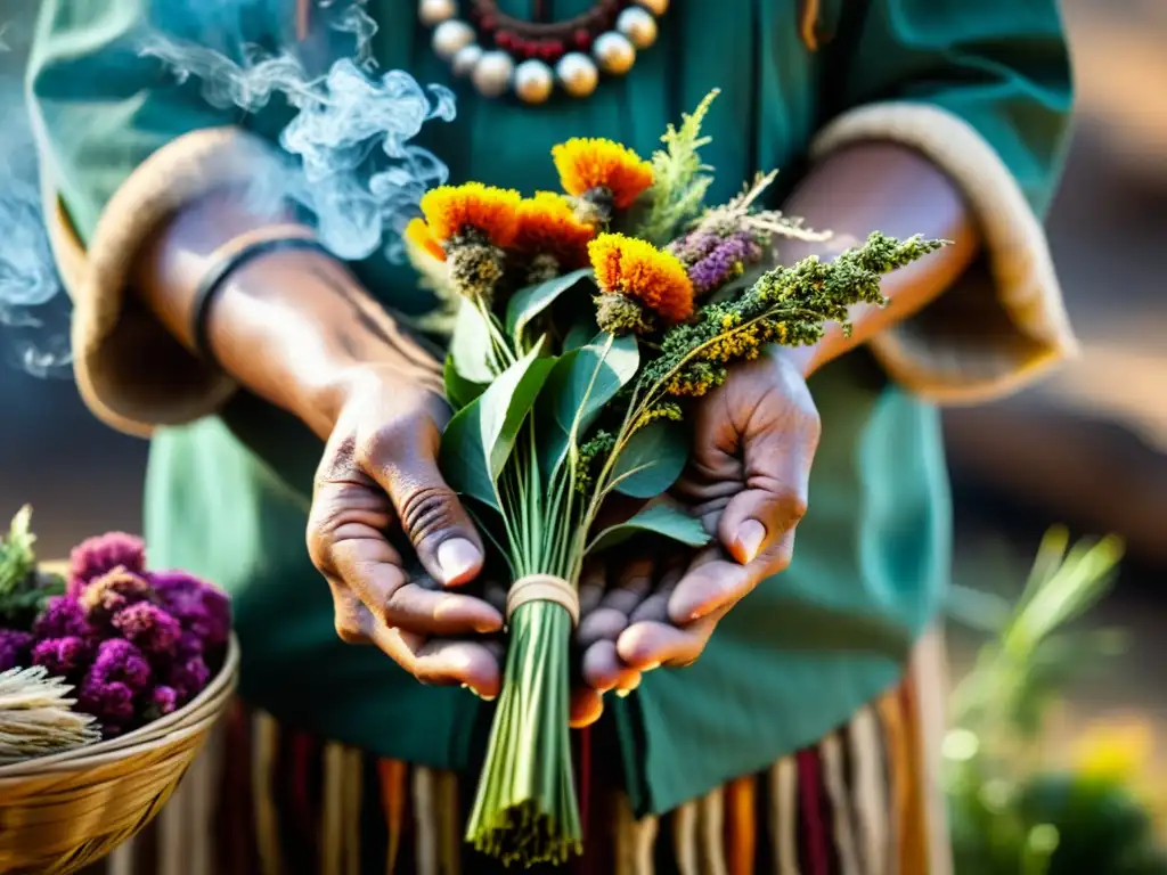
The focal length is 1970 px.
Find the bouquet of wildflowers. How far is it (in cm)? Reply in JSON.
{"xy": [598, 398], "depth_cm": 95.2}
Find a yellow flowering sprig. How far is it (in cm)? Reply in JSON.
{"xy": [777, 313], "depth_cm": 92.8}
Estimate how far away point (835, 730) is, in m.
1.148
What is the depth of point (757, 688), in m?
1.106
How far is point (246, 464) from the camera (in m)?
1.140
